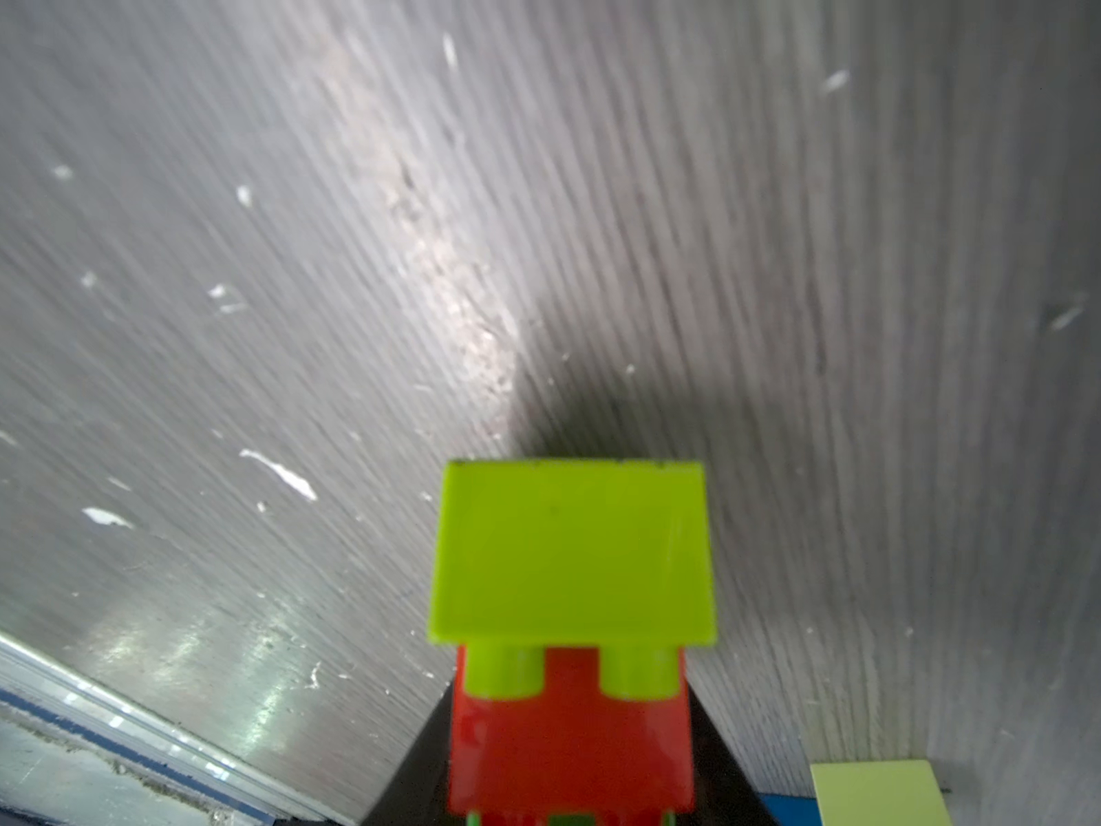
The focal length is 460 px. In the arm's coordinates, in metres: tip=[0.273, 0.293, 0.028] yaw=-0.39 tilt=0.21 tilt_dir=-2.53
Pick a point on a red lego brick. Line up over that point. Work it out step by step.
Red lego brick: at (569, 738)
Going straight down, the gripper lands at: (592, 607)
Error right in the image ≈ 0.000 m
Error up in the image ≈ 0.036 m (measured parallel to the ground, though from here the point appears below the landing spot)
Image right, in the arm's axes = (cos(yaw), sin(yaw)) = (cos(-0.39), sin(-0.39)) = (0.925, -0.380)
Image up, in the arm's axes = (-sin(yaw), cos(yaw)) = (0.380, 0.925)
Move = error right * image right + error up * image up = 0.000 * (0.925, -0.380) + 0.036 * (0.380, 0.925) = (0.014, 0.033) m
Target = tip + move = (0.273, 0.293) + (0.014, 0.033) = (0.287, 0.326) m
Length of the move = sqrt(0.014^2 + 0.033^2) = 0.036 m
Lined up before the move (within 0.02 m)? 0.036 >= 0.02, so no
